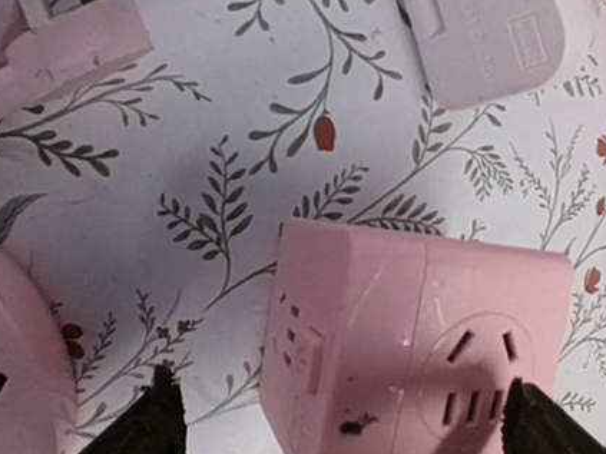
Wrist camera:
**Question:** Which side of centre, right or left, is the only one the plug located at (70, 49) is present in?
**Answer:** Left.

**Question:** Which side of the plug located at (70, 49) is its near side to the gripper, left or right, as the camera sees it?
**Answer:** Right.

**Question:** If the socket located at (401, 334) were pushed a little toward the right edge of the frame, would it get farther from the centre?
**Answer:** Yes.

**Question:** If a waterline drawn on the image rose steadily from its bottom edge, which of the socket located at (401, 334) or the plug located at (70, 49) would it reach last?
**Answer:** The plug.

